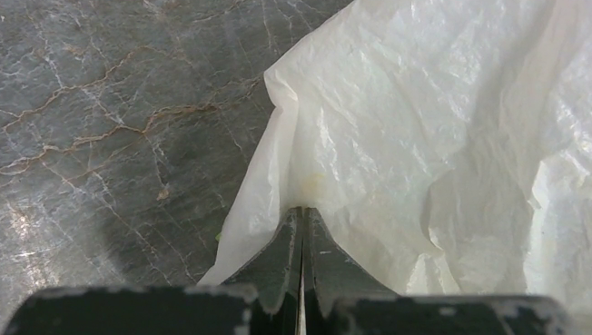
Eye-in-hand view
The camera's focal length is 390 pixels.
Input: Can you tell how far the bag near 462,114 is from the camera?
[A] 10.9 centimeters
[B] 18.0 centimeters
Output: B
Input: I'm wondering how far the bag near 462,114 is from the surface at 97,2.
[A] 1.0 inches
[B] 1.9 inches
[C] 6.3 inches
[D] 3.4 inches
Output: C
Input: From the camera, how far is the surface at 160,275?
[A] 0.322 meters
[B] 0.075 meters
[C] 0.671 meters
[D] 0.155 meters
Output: D
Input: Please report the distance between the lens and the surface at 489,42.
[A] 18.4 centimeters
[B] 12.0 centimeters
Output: A
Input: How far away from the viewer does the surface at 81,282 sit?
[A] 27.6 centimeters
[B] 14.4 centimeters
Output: B
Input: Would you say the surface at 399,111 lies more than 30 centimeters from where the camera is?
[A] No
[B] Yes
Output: A
